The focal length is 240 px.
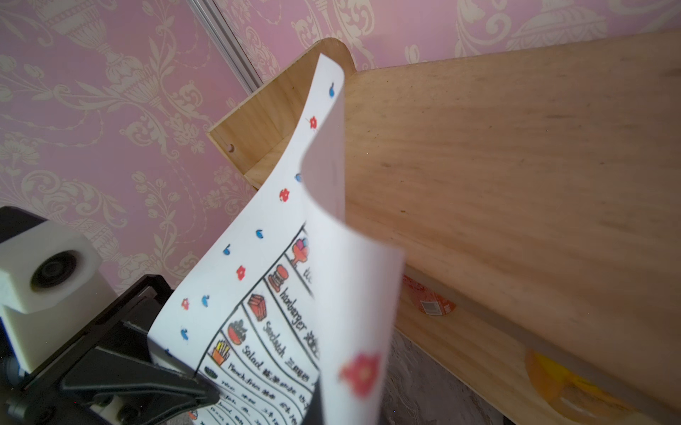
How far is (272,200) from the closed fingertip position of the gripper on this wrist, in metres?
0.074

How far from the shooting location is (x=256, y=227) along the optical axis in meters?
0.131

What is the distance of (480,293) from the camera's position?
94mm

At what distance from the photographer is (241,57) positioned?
1.912 ft

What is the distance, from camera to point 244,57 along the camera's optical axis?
58.5 centimetres

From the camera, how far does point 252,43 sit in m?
0.536

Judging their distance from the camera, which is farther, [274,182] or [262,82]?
[262,82]

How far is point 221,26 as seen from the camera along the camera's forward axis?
21.25 inches

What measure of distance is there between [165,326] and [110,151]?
521mm

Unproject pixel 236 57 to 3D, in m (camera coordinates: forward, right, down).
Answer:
(0.579, -0.254, -0.341)

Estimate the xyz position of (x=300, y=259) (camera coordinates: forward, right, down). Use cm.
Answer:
(12.3, -2.1, 2.4)

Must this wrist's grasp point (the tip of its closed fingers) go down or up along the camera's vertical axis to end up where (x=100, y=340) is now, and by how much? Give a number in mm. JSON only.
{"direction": "down", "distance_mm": 27}

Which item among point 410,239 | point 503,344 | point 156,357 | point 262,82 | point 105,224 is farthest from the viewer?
point 262,82

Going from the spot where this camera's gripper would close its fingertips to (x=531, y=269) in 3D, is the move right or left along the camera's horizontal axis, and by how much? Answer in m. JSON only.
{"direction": "right", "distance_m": 0.073}

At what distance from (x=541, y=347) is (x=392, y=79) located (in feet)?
0.819

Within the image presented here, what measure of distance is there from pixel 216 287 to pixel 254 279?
26 millimetres

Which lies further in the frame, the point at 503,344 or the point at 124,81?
the point at 124,81

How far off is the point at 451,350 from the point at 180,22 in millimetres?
739

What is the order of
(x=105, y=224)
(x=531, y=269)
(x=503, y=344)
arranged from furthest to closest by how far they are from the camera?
(x=105, y=224), (x=503, y=344), (x=531, y=269)

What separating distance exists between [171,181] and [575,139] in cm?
68.7

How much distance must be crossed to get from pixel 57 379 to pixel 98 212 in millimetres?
507

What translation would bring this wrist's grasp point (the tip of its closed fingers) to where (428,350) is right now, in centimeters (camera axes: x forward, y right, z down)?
(18.3, 10.2, 10.3)

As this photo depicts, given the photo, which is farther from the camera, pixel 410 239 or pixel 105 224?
pixel 105 224

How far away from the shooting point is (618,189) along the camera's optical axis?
0.320 ft

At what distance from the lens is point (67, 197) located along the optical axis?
0.460 m

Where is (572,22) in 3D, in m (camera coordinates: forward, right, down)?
(0.206, 0.201, -0.151)

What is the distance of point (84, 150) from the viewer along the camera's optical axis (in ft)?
1.506
